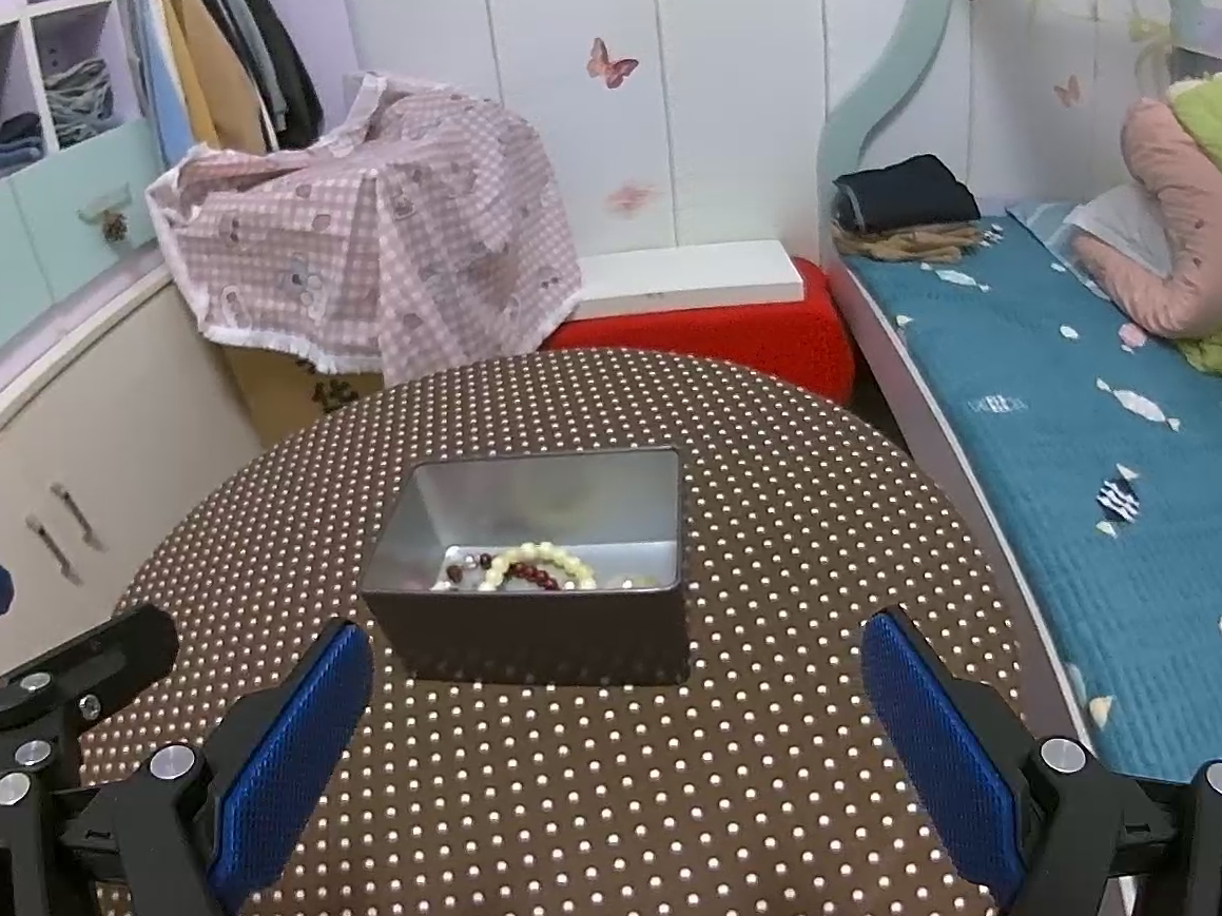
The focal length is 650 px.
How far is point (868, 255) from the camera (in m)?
1.36
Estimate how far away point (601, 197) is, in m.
1.59
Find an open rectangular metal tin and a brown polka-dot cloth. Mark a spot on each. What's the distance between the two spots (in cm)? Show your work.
Open rectangular metal tin: pixel (532, 631), depth ~ 27.3 cm
Brown polka-dot cloth: pixel (578, 857), depth ~ 22.8 cm
Offset across the image ~ 8.9 cm
Depth offset = 27.3 - 22.8 = 4.5 cm
Total distance = sqrt(offset across the image**2 + depth offset**2) = sqrt(8.9**2 + 4.5**2) = 10.0 cm
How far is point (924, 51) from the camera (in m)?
1.24
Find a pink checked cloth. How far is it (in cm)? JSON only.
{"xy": [377, 226], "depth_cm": 88.3}
